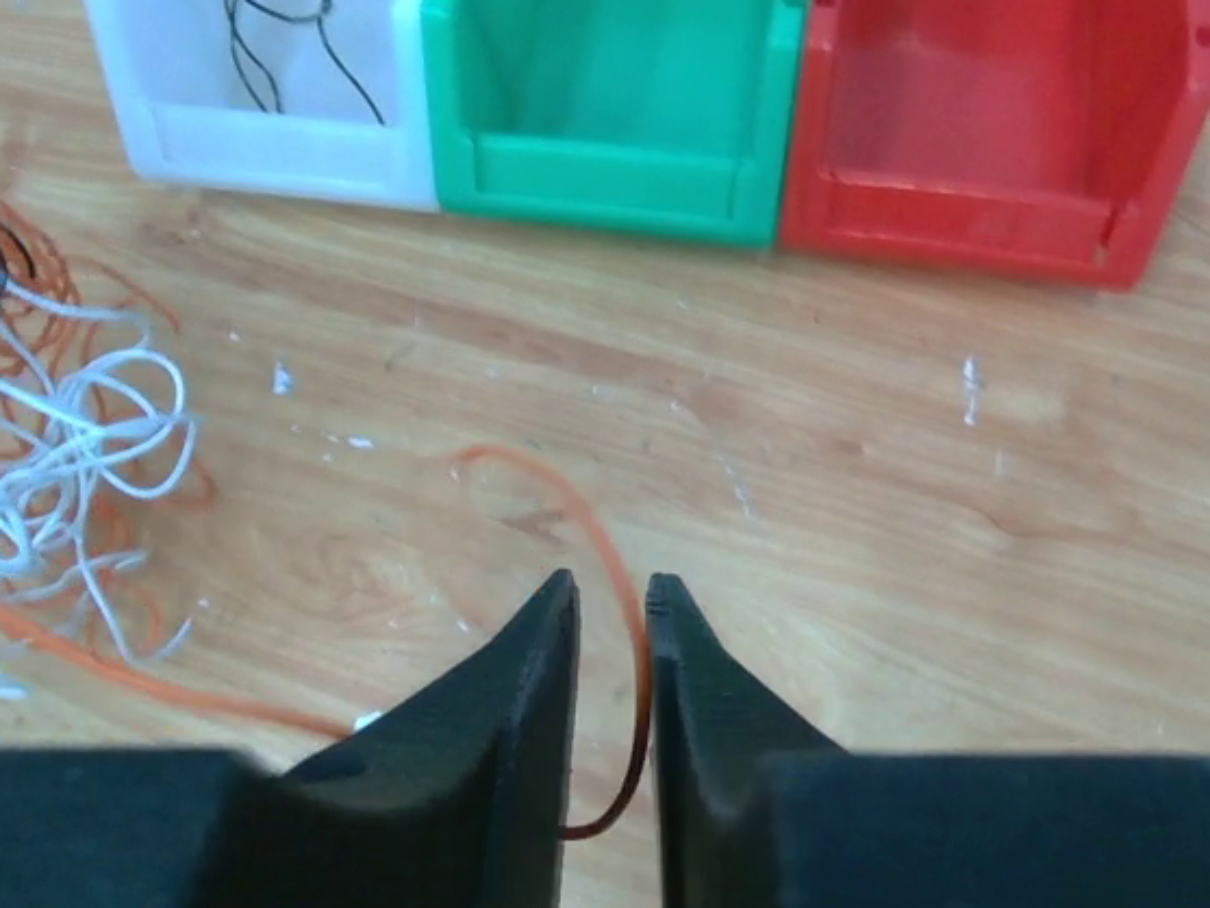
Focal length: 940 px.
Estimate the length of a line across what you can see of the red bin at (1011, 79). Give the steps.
Physical size: about 11.9 cm
Opposite edges: (801, 78), (1199, 129)
Size in pixels = sqrt((1199 - 801)^2 + (129 - 78)^2) = 401 px
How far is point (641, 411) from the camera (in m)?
0.34
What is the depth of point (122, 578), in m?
0.34
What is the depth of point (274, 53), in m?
0.39
